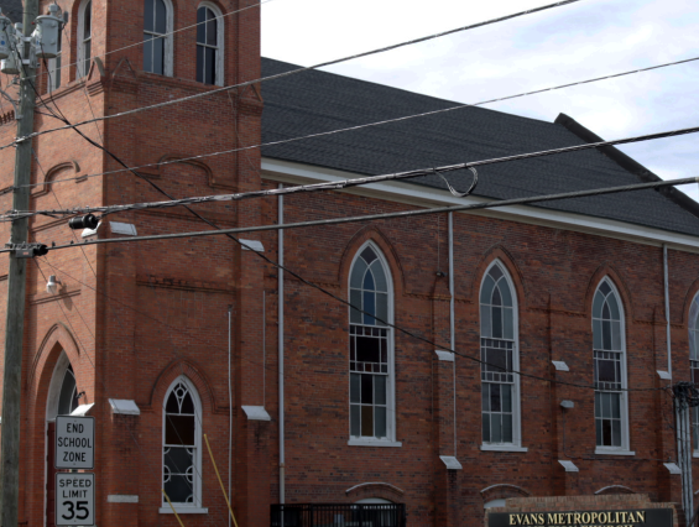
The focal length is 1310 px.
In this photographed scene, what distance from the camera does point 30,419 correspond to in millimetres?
25162

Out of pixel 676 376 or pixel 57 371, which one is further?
pixel 676 376

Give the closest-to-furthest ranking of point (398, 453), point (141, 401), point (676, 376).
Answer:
point (141, 401) < point (398, 453) < point (676, 376)

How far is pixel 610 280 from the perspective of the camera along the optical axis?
34.7m

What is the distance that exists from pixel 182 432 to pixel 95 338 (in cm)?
257

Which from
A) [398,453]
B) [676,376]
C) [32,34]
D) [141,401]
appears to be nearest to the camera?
[32,34]

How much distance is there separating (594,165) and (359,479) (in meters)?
16.9

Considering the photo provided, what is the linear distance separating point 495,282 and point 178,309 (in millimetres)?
9942

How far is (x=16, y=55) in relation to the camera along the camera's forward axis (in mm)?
18652

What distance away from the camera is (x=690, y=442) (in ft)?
110

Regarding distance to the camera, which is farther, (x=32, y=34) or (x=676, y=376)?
(x=676, y=376)

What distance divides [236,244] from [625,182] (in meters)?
18.2

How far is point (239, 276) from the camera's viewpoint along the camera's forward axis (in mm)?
25475

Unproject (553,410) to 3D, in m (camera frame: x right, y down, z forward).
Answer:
(4.92, 3.53, 32.26)

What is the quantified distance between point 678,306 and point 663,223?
265 centimetres

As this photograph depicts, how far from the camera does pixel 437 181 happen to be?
30.7 metres

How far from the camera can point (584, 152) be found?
41.1 metres

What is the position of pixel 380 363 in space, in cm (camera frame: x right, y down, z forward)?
(67, 217, 2887)

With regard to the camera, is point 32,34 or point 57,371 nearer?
point 32,34

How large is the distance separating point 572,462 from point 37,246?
17832mm

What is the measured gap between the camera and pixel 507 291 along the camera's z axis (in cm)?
3209

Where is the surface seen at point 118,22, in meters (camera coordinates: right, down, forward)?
(-4.42, -4.60, 24.59)

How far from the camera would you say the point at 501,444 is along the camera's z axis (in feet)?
102
